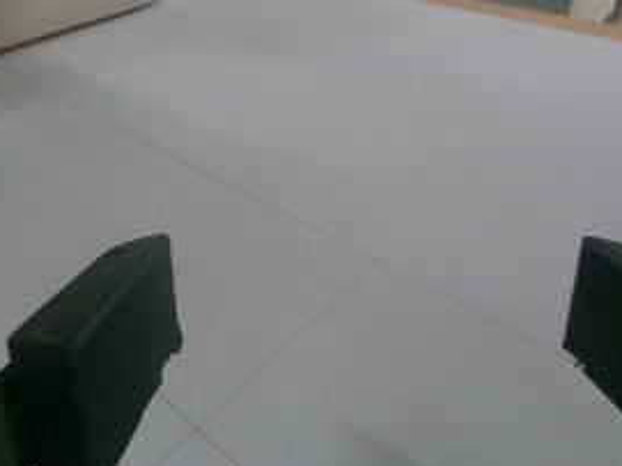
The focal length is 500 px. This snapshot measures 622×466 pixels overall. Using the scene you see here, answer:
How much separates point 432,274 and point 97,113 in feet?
0.76

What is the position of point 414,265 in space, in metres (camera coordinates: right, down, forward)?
(0.041, 0.013, 0.198)

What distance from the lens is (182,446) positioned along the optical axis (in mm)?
146

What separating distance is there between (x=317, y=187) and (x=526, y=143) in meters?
0.12

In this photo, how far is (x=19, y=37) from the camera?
0.39 metres

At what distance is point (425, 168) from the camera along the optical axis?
0.25 m

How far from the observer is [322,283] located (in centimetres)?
19.3

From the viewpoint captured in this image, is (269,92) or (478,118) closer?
(478,118)

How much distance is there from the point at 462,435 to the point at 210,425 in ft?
0.25

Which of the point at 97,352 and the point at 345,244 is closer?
the point at 97,352

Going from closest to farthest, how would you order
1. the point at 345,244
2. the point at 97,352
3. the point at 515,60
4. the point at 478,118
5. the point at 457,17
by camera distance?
the point at 97,352
the point at 345,244
the point at 478,118
the point at 515,60
the point at 457,17

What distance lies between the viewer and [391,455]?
0.461 feet

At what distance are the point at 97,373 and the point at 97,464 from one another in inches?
0.50

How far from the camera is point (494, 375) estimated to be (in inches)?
6.23

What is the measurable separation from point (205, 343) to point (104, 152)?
0.15 metres

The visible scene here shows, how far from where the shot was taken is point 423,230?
0.21 meters

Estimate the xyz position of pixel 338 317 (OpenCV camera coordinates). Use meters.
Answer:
(0.010, 0.031, 0.180)

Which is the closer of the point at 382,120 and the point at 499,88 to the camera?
the point at 382,120

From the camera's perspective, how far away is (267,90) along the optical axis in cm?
32.5

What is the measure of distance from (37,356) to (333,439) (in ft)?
0.33

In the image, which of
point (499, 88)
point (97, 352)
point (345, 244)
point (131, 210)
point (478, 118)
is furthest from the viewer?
point (499, 88)

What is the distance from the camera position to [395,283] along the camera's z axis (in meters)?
0.19

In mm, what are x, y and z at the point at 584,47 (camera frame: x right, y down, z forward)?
(199, -136, 357)
